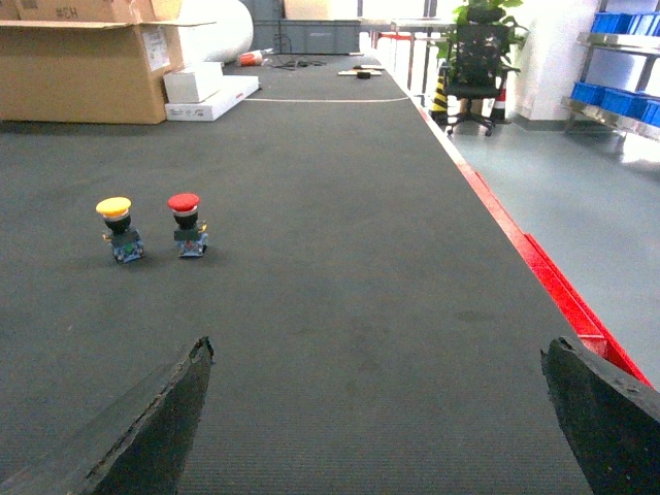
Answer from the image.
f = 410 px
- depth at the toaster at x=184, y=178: not in frame
